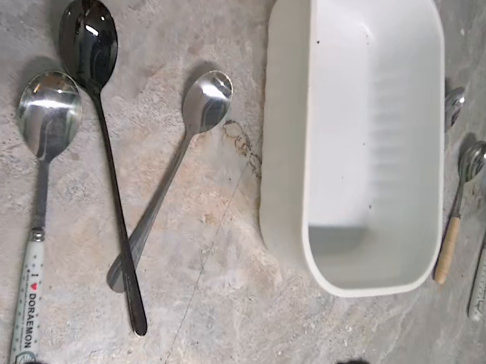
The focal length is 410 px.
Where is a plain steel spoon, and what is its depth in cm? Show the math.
Location: (471, 159)
Edge pixels: (434, 272), (479, 141)
Size in the image = √((479 − 434)² + (272 − 141)²) = 139 px
True size ≈ 15.8 cm
Depth = focal length × true size / size in the image = 410 × 15.8 / 139 = 46.6 cm
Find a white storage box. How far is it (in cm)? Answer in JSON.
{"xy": [352, 175], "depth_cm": 39.4}
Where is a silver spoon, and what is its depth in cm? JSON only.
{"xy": [209, 95], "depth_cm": 30.1}
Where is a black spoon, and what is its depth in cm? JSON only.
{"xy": [89, 44], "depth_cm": 25.2}
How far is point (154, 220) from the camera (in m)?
0.29
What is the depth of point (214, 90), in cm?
30.2
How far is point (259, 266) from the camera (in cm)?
33.8
